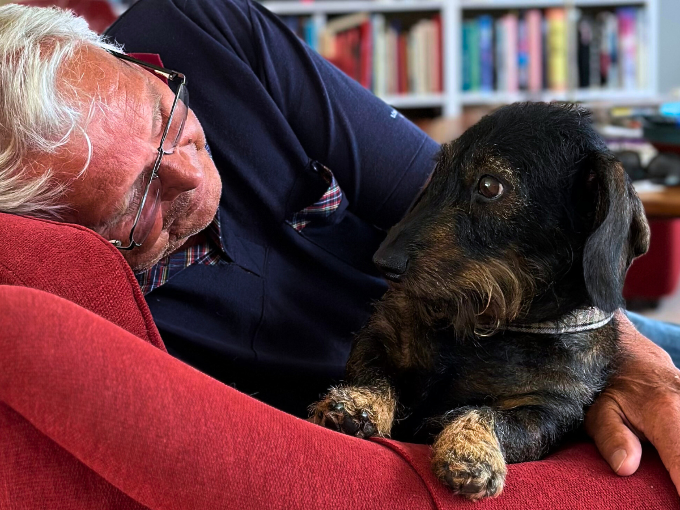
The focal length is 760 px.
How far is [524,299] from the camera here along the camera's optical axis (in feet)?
3.85

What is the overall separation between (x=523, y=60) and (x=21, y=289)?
4.55 m

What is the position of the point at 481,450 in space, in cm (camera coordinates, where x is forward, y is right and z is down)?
(96, 18, 25)

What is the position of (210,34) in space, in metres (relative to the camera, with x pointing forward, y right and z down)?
(1.54, -0.26, -0.45)

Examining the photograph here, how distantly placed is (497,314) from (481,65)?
404 centimetres

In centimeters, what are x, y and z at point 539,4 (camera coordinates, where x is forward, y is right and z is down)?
(481, 125, -157)

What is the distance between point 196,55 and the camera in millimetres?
1520

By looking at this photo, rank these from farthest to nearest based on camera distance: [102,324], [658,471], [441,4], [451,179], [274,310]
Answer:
[441,4] > [274,310] > [451,179] > [658,471] > [102,324]

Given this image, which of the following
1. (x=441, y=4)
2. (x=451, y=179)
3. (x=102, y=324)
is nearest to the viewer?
(x=102, y=324)

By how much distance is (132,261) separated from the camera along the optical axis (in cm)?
139

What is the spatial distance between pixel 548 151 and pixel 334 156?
0.51 meters

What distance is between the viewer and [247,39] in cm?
156

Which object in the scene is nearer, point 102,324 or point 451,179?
point 102,324

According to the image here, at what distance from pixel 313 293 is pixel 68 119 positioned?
1.96 ft

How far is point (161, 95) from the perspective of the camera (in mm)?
1342

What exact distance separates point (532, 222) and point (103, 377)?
687 mm

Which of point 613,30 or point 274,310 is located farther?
point 613,30

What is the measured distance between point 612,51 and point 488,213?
165 inches

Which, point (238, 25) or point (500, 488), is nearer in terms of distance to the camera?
point (500, 488)

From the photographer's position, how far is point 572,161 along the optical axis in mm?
1171

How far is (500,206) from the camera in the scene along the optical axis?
1.15m

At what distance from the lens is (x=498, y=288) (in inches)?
45.2

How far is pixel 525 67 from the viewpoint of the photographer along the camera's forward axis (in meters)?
4.89
